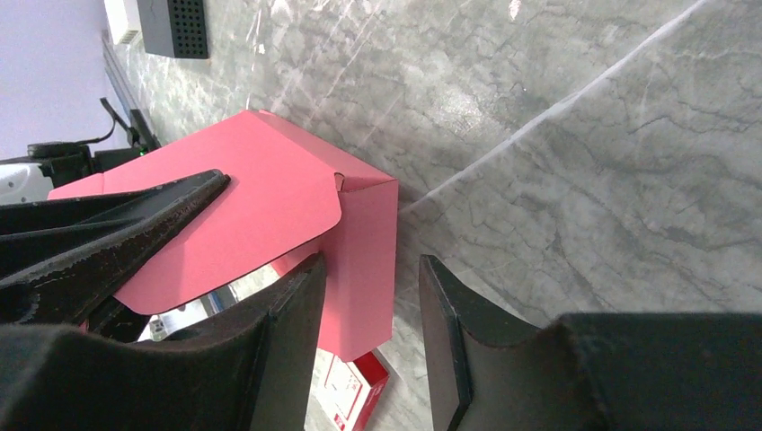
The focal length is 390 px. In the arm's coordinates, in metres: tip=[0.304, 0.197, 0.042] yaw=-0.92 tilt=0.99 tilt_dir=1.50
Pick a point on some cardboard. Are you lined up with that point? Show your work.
Cardboard: pixel (308, 201)
Going straight down, the gripper lands at: (431, 243)
Error right in the image ~ -0.008 m
Error up in the image ~ 0.026 m
Image right, in the arm's axes = (cos(yaw), sin(yaw)) = (cos(-0.92), sin(-0.92)) = (0.606, -0.796)
Image up, in the arm's axes = (-sin(yaw), cos(yaw)) = (0.796, 0.606)
Move = error right * image right + error up * image up = -0.008 * (0.606, -0.796) + 0.026 * (0.796, 0.606) = (0.016, 0.022) m
Target = tip + move = (0.304, 0.197) + (0.016, 0.022) = (0.320, 0.219) m
Distance to move = sqrt(0.016**2 + 0.022**2) = 0.027 m
Lined up (within 0.02 m)? 0.027 >= 0.02, so no
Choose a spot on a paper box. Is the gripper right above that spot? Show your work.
Paper box: pixel (353, 381)
Going straight down, the gripper lands at: (431, 243)
Error right in the image ~ -0.043 m
Error up in the image ~ -0.091 m
Image right, in the arm's axes = (cos(yaw), sin(yaw)) = (cos(-0.92), sin(-0.92)) = (0.606, -0.796)
Image up, in the arm's axes = (-sin(yaw), cos(yaw)) = (0.796, 0.606)
Move = error right * image right + error up * image up = -0.043 * (0.606, -0.796) + (-0.091) * (0.796, 0.606) = (-0.098, -0.021) m
Target = tip + move = (0.304, 0.197) + (-0.098, -0.021) = (0.206, 0.176) m
Distance to move = sqrt((-0.098)**2 + (-0.021)**2) = 0.100 m
Lined up (within 0.02 m)? 0.100 >= 0.02, so no
